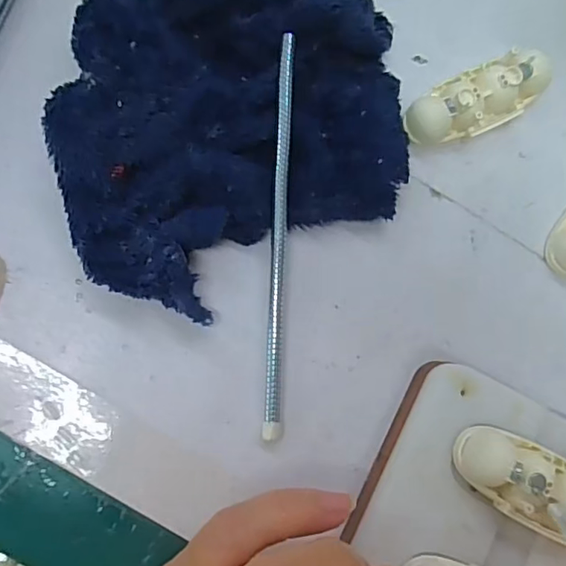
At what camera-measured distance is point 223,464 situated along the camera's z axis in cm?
19.4

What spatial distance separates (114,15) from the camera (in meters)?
0.190

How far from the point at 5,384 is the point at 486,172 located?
0.642 ft

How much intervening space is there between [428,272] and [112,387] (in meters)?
0.124

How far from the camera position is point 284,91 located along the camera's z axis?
0.200m

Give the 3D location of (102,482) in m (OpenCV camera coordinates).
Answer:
(-0.062, 0.068, 0.188)

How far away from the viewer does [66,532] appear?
0.186m

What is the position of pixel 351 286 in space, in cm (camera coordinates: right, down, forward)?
(2.6, 0.1, 20.8)

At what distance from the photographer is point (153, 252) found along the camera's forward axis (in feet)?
0.600

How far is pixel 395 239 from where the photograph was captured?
8.33 inches

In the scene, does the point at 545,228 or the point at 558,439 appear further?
the point at 545,228

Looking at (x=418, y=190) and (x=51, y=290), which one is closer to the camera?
(x=51, y=290)

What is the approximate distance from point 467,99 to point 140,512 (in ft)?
0.624

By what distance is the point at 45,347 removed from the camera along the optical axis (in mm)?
190

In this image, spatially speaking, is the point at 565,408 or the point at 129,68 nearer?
the point at 129,68

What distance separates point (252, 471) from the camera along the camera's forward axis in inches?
7.67

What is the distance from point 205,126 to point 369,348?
0.100 meters

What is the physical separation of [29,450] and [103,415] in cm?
2.6

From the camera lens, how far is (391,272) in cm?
21.0

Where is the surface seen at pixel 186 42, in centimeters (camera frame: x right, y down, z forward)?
(-3.5, -8.7, 19.8)

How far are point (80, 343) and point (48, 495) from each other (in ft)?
0.169
